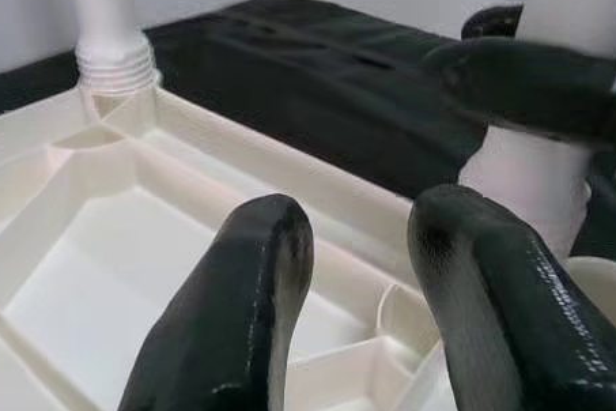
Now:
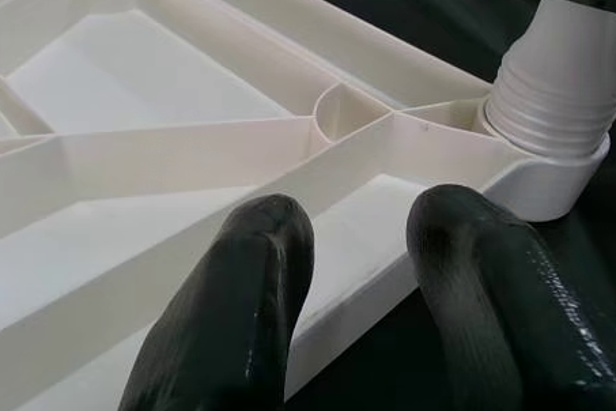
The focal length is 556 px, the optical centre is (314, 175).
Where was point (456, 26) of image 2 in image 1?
[454, 158]
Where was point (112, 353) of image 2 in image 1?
out of view
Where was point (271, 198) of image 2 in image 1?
on the gripper
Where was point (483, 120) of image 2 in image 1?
hidden
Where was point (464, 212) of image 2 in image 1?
on the gripper
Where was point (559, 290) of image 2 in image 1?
on the gripper
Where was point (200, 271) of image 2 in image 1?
on the gripper
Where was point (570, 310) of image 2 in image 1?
on the gripper
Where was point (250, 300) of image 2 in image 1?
on the gripper
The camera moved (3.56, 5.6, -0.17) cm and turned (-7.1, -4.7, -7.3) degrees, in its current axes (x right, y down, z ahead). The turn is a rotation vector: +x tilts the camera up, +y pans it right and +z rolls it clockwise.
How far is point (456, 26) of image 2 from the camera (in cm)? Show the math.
Same point in image 1: (454, 158)
Lens distortion: small
With the camera's turn undone = (454, 158) rotated by (7.1, 4.7, 7.3) degrees = (511, 109)
Disparity in y = 109 - 26 = 83 px
Pixels from centre = 109 - 175 = -66 px
Depth = (focal length * move down - pixels from centre * move ahead) / disparity = (556 * 5.6 - (-66) * (-0.17)) / 83 = (3113.6 - 11.22) / 83 = 3102.38 / 83 = 37.4 cm
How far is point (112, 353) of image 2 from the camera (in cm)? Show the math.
Same point in image 1: out of view, so can't triangulate
Estimated depth ≈ 15.9 cm
